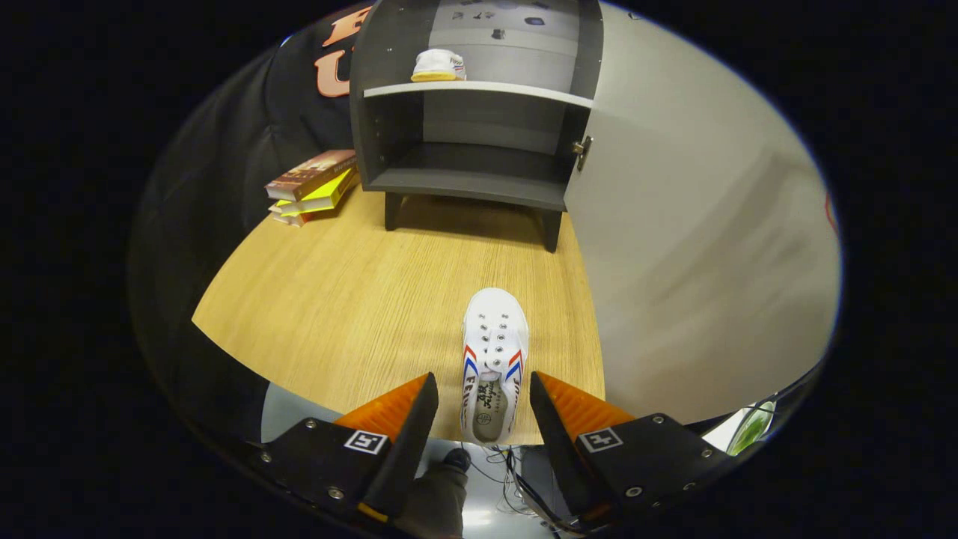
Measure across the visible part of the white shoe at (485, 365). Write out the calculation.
Physical size ≈ 6.7 cm
Edge pixels: (463, 365), (524, 367)
Size in the image = √((524 − 463)² + (367 − 365)²) = 61 px
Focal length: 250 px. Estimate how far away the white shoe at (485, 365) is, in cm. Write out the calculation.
Depth = focal length × physical size ÷ size in the image = 250 × 6.7 ÷ 61 = 27.5 cm
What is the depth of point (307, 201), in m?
0.402
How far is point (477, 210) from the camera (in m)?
0.499
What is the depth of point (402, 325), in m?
0.328
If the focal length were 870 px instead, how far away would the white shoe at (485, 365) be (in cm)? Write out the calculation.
Depth = focal length × physical size ÷ size in the image = 870 × 6.7 ÷ 61 = 95.6 cm
